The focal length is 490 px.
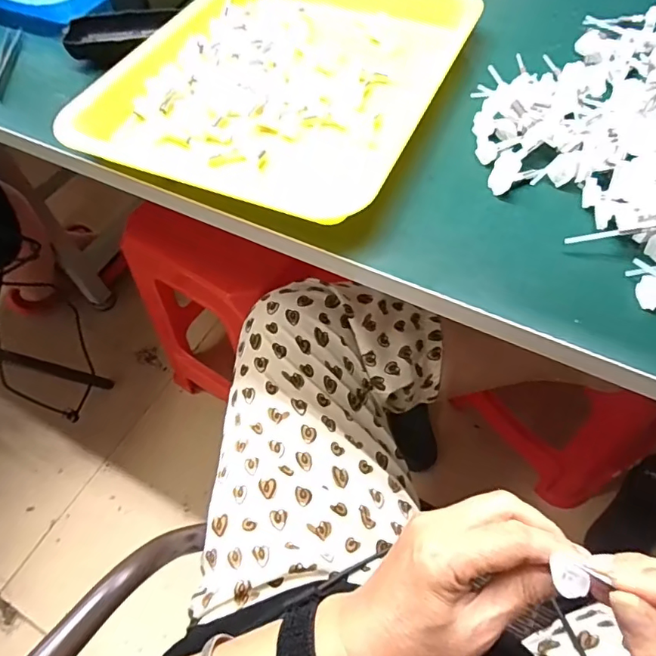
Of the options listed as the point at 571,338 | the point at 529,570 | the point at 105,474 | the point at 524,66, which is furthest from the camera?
the point at 105,474

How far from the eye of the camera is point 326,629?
0.874 ft

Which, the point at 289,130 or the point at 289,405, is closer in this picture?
the point at 289,130

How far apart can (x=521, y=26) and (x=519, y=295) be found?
32.3 cm

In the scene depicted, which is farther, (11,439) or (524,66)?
(11,439)

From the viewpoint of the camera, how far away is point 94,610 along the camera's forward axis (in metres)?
0.349

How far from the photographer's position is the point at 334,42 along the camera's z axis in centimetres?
47.2

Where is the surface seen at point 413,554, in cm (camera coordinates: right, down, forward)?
(4.3, 11.3, 24.7)

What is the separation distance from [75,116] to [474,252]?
0.320 metres

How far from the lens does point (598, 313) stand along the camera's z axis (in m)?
0.299

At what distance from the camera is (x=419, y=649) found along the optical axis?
23.7cm

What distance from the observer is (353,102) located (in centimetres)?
41.4

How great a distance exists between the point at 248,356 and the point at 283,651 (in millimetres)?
296

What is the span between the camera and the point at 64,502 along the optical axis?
1013mm

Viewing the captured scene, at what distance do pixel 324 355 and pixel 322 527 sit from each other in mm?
163

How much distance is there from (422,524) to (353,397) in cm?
24.7

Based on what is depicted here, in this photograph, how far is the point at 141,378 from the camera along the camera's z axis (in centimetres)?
114.1

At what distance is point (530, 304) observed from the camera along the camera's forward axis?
1.008 ft

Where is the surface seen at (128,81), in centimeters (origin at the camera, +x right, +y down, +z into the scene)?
(-16.8, -20.9, 42.5)

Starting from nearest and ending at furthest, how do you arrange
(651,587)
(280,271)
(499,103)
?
(651,587)
(499,103)
(280,271)

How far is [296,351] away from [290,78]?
0.250 meters

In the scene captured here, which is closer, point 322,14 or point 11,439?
point 322,14

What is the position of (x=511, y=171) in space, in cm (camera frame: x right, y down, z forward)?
(13.4, -11.4, 35.5)
